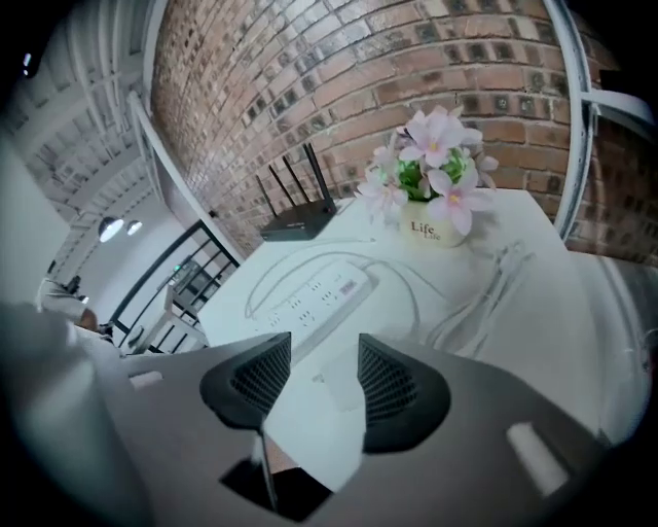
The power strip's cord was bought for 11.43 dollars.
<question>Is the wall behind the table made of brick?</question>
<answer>Yes, it's brick.</answer>
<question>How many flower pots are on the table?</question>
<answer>One.</answer>
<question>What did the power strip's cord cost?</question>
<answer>11.43 dollars</answer>
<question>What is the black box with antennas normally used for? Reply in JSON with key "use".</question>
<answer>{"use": "providing a wireless internet connection"}</answer>
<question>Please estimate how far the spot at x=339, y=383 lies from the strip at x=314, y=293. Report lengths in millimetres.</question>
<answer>Approximately 127 millimetres.</answer>
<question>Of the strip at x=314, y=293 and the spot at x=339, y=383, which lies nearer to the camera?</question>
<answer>The spot at x=339, y=383.</answer>
